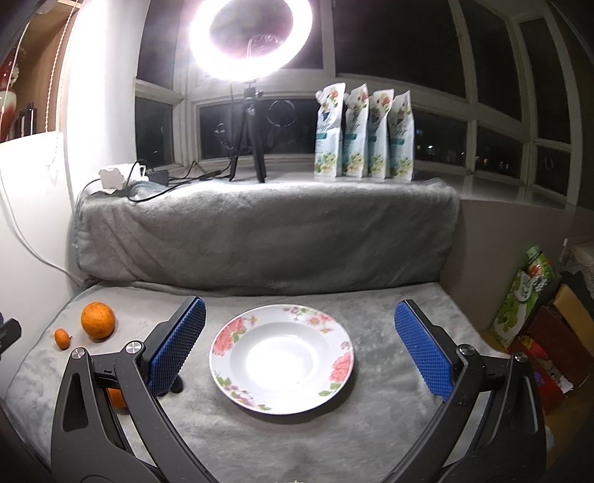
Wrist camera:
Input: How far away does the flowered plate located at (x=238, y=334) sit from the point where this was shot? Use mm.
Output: about 293 mm
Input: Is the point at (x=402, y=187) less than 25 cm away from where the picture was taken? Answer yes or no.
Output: no
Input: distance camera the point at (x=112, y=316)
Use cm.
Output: about 28.5 cm
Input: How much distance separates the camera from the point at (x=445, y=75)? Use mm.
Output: about 882 mm
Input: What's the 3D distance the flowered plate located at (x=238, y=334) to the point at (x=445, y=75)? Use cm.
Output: about 154.0 cm
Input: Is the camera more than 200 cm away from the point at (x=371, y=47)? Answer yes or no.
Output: no
